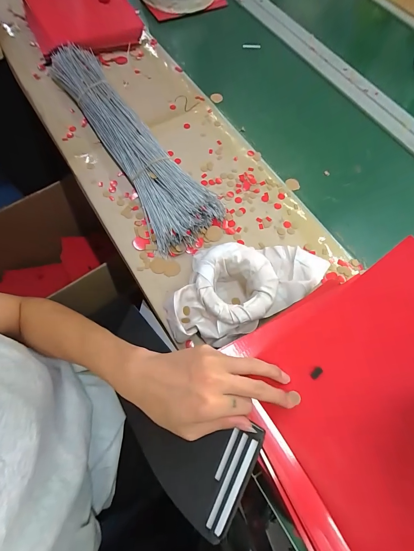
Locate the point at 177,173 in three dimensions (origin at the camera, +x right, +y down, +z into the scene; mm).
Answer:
(-53, -181, 473)

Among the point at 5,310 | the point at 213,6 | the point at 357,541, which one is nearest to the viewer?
the point at 357,541

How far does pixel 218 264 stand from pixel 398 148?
432mm

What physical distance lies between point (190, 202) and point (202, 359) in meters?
0.282

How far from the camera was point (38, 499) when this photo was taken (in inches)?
9.89

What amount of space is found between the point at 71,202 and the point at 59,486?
0.889 meters

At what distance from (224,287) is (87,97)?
0.492m

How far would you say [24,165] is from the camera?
37.81 inches

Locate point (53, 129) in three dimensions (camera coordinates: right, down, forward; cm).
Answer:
(-32.4, -30.8, 56.5)

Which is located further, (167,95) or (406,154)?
(167,95)

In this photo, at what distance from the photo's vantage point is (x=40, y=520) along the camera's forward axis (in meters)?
0.236

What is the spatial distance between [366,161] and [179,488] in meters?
0.634

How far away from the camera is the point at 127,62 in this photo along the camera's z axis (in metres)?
0.665

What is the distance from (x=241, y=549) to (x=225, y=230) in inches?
23.40

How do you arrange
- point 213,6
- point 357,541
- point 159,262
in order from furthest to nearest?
point 213,6, point 159,262, point 357,541

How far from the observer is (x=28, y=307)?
34.8cm

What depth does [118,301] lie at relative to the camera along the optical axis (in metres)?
0.906

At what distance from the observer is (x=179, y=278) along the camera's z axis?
440mm

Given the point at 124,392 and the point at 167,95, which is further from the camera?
the point at 167,95

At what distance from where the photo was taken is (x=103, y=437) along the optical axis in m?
0.407

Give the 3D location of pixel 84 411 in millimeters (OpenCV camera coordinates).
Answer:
(-161, 179, 353)

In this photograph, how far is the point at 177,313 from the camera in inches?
15.48

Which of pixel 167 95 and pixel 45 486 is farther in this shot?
pixel 167 95
